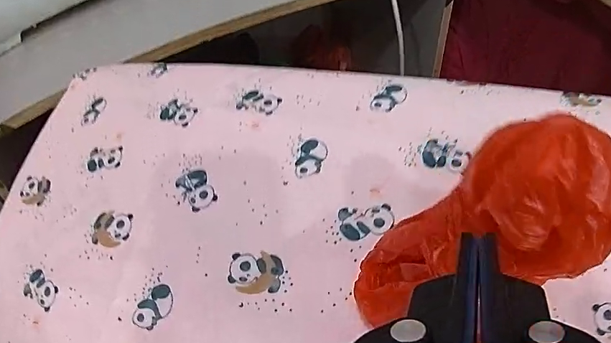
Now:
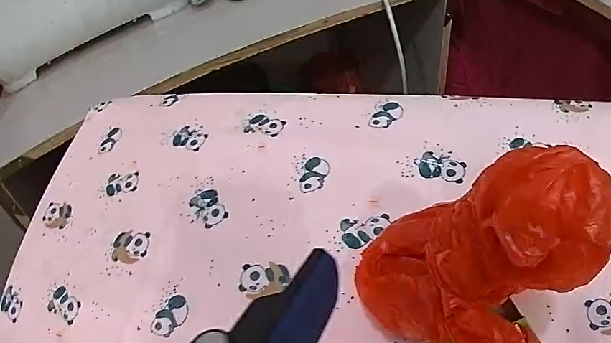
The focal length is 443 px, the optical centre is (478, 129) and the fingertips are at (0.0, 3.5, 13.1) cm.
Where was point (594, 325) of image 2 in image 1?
[600, 330]
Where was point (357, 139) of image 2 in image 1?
[357, 122]
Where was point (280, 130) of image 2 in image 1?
[275, 108]
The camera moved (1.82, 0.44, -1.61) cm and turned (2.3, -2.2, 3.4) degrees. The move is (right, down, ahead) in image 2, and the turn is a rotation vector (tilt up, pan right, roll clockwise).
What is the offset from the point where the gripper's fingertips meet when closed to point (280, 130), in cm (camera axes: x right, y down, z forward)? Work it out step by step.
Match in image 1: (275, 108)
Lens distortion: significant, but it mostly cancels in the depth
Without the rotation = (275, 108) rotated by (-2.3, 2.2, -3.4) degrees = (295, 137)
Shift in x = 295 - 280 = 15 px
Pixels from centre = 295 - 478 = -183 px
Depth = (focal length * move right - pixels from centre * move ahead) / shift = (443 * 1.82 - (-183) * (-1.61)) / 15 = (806.26 - 294.63) / 15 = 511.63 / 15 = 34.1 cm
Right of the camera ≈ -16.5 cm
Down from the camera ≈ 0.1 cm
From the fingertips = (right, down, depth) - fingertips = (-16.5, 0.1, 34.1) - (0.0, 3.5, 13.1) = (-16.5, -3.4, 21.0) cm
Is that point where the fingertips would close? no
